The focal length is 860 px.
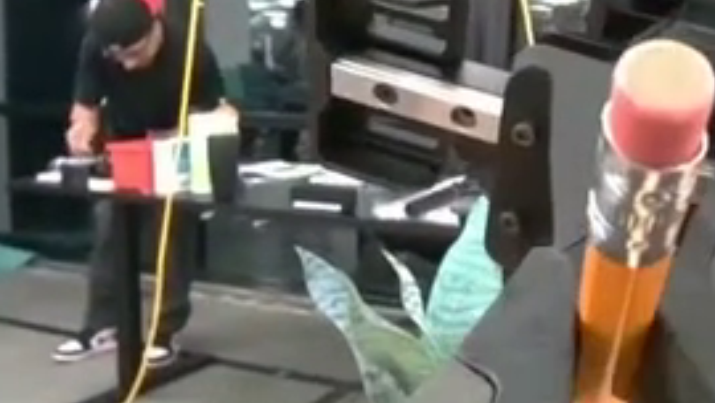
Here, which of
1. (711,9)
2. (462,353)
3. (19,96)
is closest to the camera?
(462,353)

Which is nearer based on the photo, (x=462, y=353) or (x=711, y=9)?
(x=462, y=353)

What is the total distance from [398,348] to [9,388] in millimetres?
2982

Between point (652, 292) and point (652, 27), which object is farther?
point (652, 27)

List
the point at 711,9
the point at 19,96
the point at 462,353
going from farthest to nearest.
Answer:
1. the point at 19,96
2. the point at 711,9
3. the point at 462,353

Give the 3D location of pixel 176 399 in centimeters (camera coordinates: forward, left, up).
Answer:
(304.8, 58.9, -65.4)

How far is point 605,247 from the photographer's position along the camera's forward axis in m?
0.074

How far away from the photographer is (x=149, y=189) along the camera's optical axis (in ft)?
8.030

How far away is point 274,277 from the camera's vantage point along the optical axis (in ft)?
12.972

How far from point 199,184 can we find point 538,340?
7.812 feet

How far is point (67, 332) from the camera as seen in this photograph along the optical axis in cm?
371.7

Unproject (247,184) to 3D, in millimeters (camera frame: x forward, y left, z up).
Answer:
(2531, 303, 53)

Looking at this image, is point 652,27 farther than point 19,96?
No

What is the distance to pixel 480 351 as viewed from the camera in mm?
74

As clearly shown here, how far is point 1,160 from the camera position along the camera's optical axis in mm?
4618

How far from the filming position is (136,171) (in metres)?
2.466

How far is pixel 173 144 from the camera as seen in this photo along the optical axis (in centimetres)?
242.9

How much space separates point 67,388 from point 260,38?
5.284 ft

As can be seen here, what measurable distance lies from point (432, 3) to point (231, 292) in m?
4.000

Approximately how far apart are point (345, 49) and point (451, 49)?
26 millimetres

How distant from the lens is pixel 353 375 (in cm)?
317.5

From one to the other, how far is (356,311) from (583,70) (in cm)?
34.8

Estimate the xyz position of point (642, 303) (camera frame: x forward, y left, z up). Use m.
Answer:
(0.078, -0.027, -0.010)
